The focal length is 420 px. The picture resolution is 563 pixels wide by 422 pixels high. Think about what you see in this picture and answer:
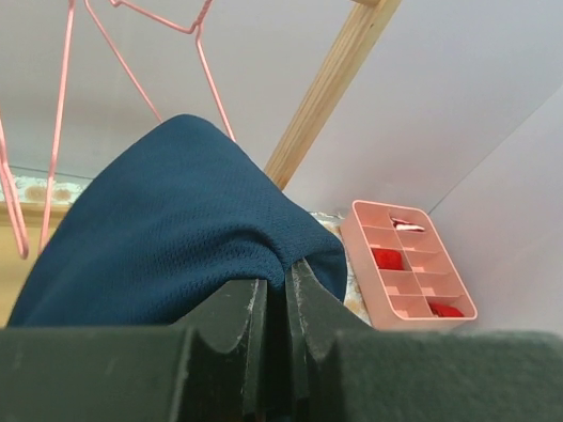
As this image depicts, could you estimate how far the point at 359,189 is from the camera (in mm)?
1027

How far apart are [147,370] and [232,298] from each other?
0.197 feet

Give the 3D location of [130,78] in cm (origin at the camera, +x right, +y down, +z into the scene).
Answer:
(-25.5, -22.4, 70.4)

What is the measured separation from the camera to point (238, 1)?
25.13 inches

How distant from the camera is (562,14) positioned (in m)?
0.741

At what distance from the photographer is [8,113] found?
71.1cm

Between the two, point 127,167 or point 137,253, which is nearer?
point 137,253

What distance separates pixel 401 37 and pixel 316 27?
158mm

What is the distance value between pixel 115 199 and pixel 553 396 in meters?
0.154

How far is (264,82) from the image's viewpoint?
754mm

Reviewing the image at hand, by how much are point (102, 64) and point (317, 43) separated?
36.0 cm

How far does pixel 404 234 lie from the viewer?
40.62 inches

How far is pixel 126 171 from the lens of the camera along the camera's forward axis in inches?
6.54

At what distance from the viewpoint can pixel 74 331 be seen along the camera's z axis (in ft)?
0.108

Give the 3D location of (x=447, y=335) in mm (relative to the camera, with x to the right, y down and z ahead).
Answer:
(13, 10, 33)

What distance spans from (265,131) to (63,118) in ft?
1.213

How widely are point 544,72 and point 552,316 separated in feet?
1.592

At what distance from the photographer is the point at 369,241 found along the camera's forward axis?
3.295 ft

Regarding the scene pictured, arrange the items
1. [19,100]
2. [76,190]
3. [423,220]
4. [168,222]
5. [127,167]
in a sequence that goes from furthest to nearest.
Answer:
[423,220]
[76,190]
[19,100]
[127,167]
[168,222]

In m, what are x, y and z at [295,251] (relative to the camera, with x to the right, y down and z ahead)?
(0.004, 0.012, 0.124)

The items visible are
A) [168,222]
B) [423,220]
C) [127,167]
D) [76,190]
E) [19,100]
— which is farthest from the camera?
[423,220]

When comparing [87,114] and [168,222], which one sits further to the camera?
[87,114]

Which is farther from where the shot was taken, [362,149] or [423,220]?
[423,220]
